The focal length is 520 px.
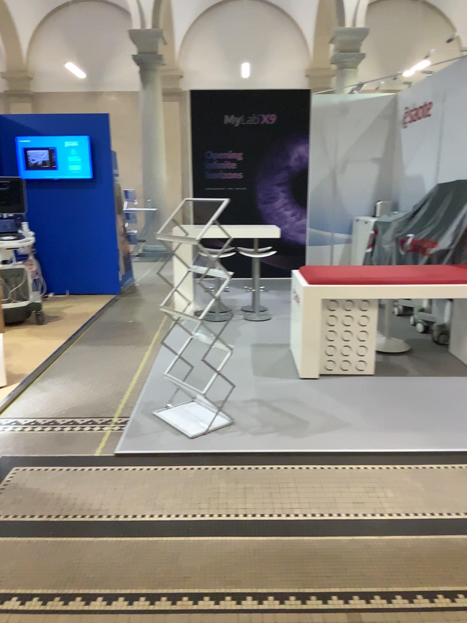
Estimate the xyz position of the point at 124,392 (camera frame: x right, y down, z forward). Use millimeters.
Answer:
(-814, 654, 3873)

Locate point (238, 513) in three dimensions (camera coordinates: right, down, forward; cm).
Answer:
(3, 98, 241)

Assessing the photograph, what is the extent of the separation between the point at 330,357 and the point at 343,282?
63 centimetres

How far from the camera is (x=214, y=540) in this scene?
7.32 ft

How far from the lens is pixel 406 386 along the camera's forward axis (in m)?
3.92

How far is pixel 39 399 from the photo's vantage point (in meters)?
3.74

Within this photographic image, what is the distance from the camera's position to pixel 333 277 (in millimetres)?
4086

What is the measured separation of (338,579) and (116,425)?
1774 mm

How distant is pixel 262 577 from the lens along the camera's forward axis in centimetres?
203

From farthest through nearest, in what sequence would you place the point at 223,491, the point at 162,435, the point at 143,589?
the point at 162,435 → the point at 223,491 → the point at 143,589

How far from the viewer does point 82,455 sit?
2963 millimetres

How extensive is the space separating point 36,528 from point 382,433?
6.60ft

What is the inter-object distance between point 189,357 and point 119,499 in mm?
1325

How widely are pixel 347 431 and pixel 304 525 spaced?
3.33ft

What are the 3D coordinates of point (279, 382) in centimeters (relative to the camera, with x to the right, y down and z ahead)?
(37, 60, 402)

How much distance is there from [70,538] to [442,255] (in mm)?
3895

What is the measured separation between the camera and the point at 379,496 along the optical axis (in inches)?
100

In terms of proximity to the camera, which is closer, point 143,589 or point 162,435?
point 143,589

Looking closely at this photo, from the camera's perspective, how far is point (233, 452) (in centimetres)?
298

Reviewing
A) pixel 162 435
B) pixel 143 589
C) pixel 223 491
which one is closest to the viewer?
pixel 143 589

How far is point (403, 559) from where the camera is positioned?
6.93 feet
